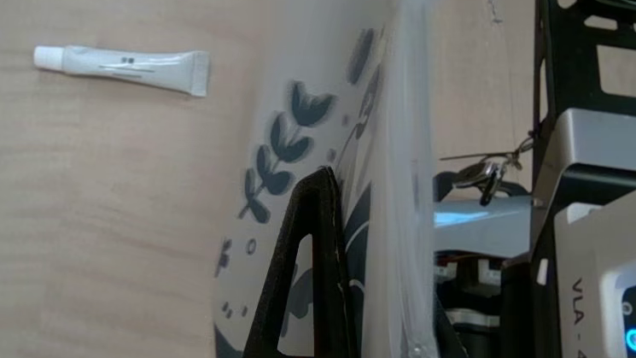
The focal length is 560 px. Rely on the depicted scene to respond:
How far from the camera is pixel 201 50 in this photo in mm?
255

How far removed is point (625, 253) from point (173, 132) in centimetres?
30.5

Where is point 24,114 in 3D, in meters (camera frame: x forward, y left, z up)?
(0.233, 0.126, 0.028)

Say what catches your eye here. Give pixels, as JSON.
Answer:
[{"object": "zipper", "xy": [416, 232]}]

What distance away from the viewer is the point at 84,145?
234 mm

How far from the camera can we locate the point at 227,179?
24.0cm

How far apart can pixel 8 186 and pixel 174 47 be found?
0.316 ft

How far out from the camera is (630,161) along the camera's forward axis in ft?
1.540

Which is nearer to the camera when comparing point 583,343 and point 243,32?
point 243,32

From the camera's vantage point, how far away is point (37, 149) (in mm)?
229

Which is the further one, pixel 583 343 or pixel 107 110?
pixel 583 343

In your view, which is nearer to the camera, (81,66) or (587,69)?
(81,66)

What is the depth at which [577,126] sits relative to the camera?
476mm

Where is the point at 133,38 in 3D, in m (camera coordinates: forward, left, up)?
(0.258, 0.086, 0.065)

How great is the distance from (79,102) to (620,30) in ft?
1.594

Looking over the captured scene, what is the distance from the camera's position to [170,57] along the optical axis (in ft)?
0.813

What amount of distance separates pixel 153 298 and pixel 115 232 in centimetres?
3.1

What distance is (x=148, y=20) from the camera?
0.865 ft
